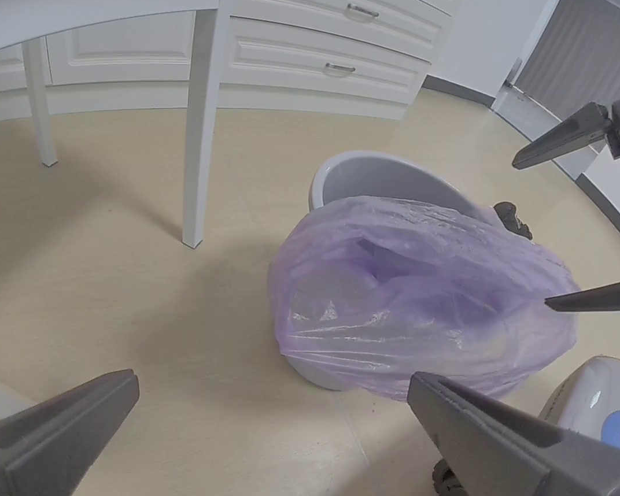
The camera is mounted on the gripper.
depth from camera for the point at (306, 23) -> 67 cm
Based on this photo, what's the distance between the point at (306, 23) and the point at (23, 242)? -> 81 cm
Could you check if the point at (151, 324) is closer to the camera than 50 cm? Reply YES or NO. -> YES
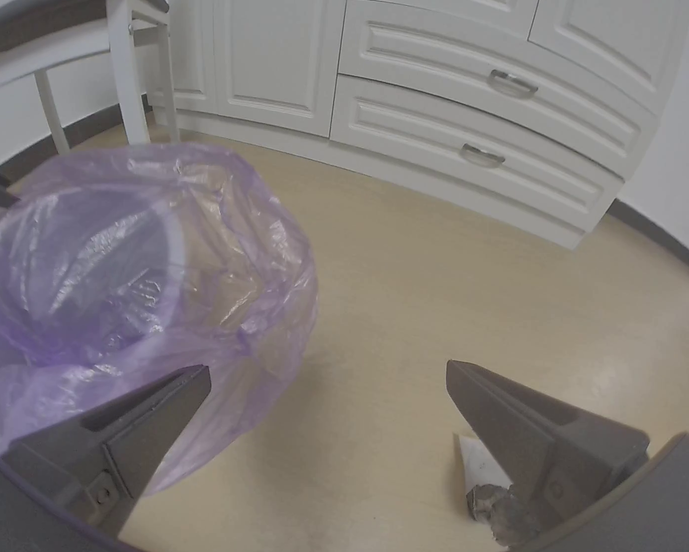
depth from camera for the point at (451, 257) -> 53 cm
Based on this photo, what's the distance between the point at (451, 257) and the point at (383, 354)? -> 28 cm
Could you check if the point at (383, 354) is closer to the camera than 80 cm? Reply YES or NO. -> YES
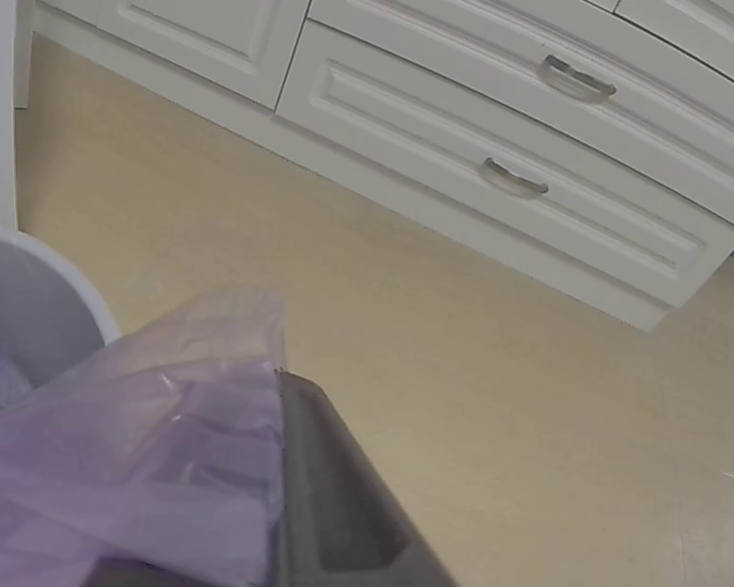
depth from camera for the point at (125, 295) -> 54 cm
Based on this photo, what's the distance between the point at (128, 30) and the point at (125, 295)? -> 53 cm
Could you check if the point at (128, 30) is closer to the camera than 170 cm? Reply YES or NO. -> YES
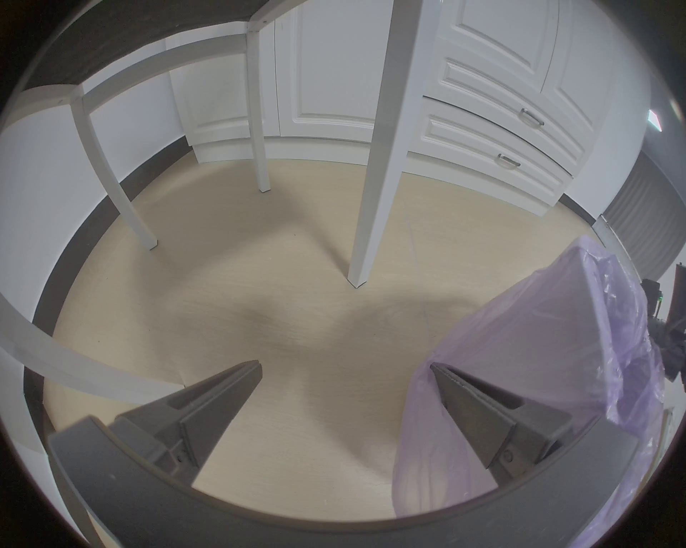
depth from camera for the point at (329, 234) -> 38 cm
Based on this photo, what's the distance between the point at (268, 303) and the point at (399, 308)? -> 21 cm
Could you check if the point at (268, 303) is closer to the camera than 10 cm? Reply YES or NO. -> NO
